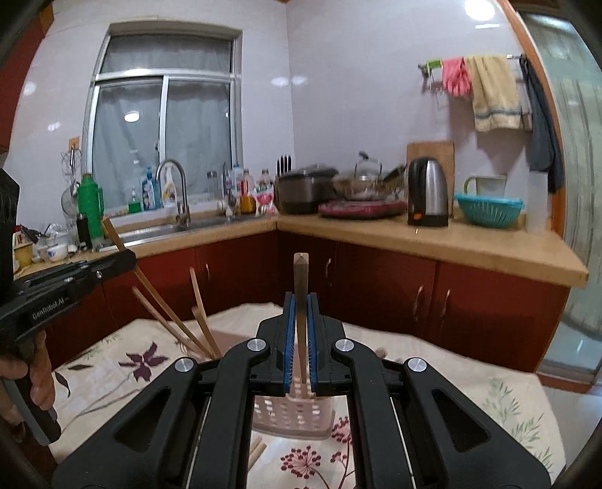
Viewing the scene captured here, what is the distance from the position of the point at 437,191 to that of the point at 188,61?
1.926 metres

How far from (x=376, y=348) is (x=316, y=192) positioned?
79.9 centimetres

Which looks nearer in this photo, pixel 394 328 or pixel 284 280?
pixel 394 328

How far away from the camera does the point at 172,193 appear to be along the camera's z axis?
125.7 centimetres

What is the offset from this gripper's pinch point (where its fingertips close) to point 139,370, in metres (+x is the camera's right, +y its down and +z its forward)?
(-0.348, 0.237, 0.216)

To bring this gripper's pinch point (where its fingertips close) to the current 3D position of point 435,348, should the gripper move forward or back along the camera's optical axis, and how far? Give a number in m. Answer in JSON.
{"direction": "forward", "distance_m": 0.290}

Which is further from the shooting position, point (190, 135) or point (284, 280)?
point (190, 135)

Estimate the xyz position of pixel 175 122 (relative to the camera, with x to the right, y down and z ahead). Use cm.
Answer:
(-89.2, -84.8, 130.0)

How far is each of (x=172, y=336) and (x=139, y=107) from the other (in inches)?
61.57

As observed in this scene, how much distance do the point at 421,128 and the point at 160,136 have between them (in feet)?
5.018

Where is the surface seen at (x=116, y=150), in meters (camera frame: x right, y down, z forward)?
(-1.252, -0.619, 1.103)

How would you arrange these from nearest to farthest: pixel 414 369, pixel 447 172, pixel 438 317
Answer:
pixel 414 369 → pixel 438 317 → pixel 447 172

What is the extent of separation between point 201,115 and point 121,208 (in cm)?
87.1

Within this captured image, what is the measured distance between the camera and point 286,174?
1122mm

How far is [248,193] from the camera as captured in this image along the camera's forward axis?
1.325m

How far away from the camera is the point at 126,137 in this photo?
44.22 inches

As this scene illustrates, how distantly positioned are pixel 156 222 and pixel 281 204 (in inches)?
29.64

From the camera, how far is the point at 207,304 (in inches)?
34.20

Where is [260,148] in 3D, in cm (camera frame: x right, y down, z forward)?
(-29.5, -67.0, 154.8)

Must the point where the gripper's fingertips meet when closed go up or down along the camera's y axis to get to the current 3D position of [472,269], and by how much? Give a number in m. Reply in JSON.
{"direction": "down", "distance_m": 0.026}

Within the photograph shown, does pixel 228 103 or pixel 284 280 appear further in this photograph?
pixel 228 103

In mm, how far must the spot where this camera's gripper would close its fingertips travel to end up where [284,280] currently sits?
983

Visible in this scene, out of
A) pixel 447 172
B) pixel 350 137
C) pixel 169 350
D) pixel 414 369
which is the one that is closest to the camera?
pixel 414 369

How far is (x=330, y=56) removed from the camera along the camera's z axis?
1227 millimetres

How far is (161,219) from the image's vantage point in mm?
1193

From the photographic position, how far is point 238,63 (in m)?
1.338

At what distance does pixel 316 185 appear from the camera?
42.83 inches
